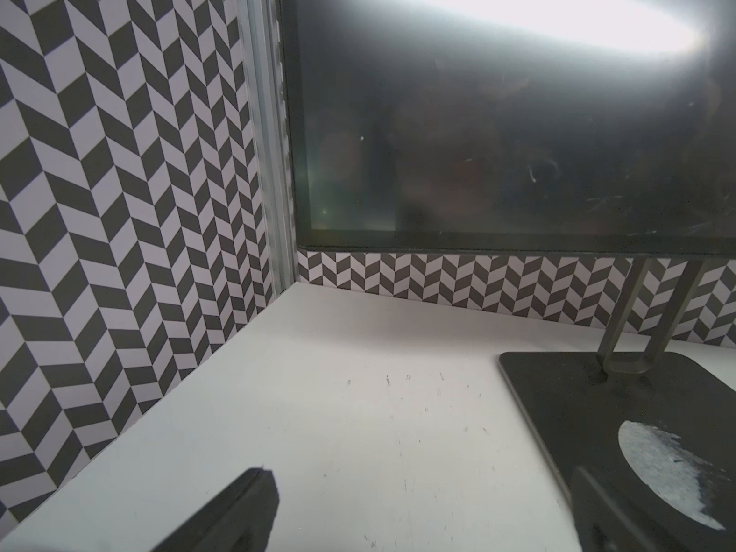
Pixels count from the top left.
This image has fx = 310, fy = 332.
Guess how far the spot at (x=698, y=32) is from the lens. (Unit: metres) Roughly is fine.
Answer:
0.12
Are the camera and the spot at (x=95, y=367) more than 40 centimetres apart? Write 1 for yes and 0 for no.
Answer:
0
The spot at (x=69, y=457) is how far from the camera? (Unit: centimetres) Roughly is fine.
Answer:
26
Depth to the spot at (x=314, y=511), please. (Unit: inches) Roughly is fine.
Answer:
8
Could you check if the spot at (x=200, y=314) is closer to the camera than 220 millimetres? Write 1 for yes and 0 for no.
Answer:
0
